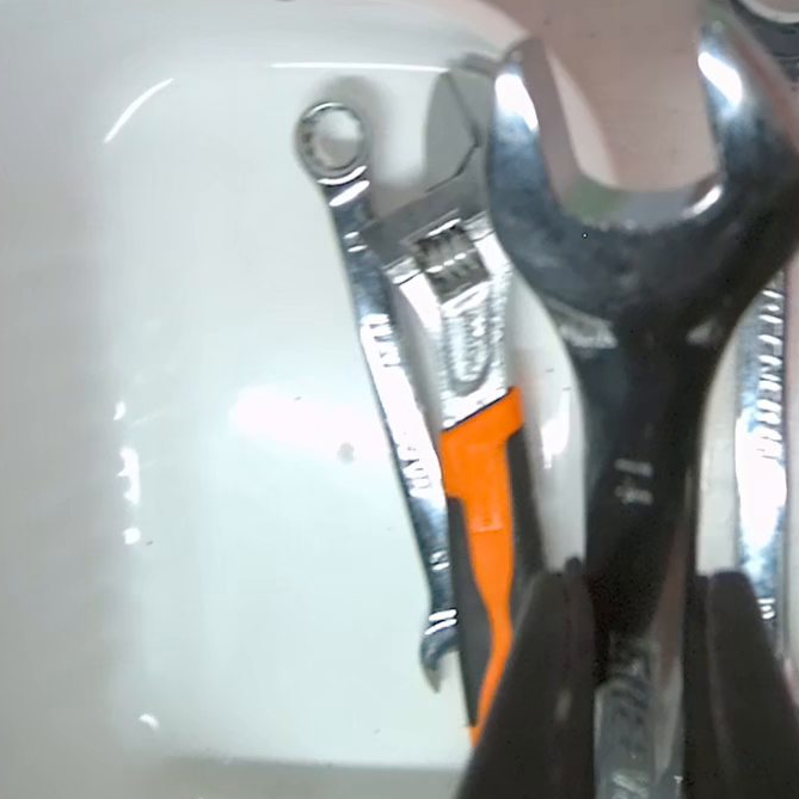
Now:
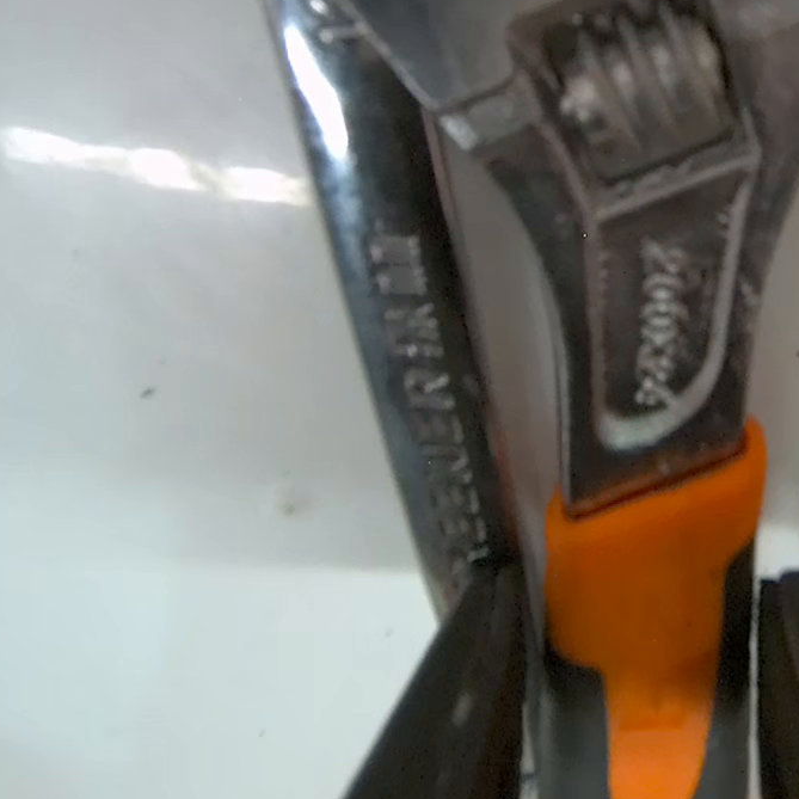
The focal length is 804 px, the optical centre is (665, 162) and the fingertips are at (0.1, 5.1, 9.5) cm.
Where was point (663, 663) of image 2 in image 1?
[488, 494]
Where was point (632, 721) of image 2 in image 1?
[479, 525]
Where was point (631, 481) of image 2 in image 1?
[466, 413]
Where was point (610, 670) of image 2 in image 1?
[466, 499]
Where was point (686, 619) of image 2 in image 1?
[494, 471]
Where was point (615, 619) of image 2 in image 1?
[466, 475]
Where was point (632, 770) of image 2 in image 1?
[482, 554]
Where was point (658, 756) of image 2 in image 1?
[493, 545]
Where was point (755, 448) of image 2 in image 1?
[514, 396]
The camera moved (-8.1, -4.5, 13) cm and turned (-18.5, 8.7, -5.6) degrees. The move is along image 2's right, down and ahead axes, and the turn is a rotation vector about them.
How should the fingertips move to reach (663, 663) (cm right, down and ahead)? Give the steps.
Same point in image 1: (488, 494)
Lens distortion: small
Corrected for the turn = (488, 494) rotated by (18.5, -8.7, 5.6) degrees = (353, 202)
Disparity in y = 202 - 663 = -461 px
Pixels from centre = 202 - 162 = 40 px
Depth = (focal length * move down - pixels from centre * move ahead) / disparity = (804 * (-4.5) - 40 * 13) / (-461) = (-3618 - 520) / (-461) = -4138 / (-461) = 9.0 cm
Right of the camera ~ 0.0 cm
Down from the camera ~ 5.2 cm
Offset = (right, down, depth) - fingertips = (0.0, 5.2, 9.0) - (0.1, 5.1, 9.5) = (-0.1, 0.1, -0.5) cm
Between the fingers? yes
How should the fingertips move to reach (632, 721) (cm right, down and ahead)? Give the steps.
Same point in image 1: (479, 525)
Lens distortion: small
Corrected for the turn = (479, 525) rotated by (18.5, -8.7, 5.6) degrees = (344, 229)
Disparity in y = 229 - 721 = -492 px
Pixels from centre = 229 - 162 = 67 px
Depth = (focal length * move down - pixels from centre * move ahead) / disparity = (804 * (-4.5) - 67 * 13) / (-492) = (-3618 - 871) / (-492) = -4489 / (-492) = 9.1 cm
Right of the camera ~ -0.4 cm
Down from the camera ~ 5.9 cm
Offset = (right, down, depth) - fingertips = (-0.4, 5.9, 9.1) - (0.1, 5.1, 9.5) = (-0.5, 0.8, -0.4) cm
Between the fingers? yes
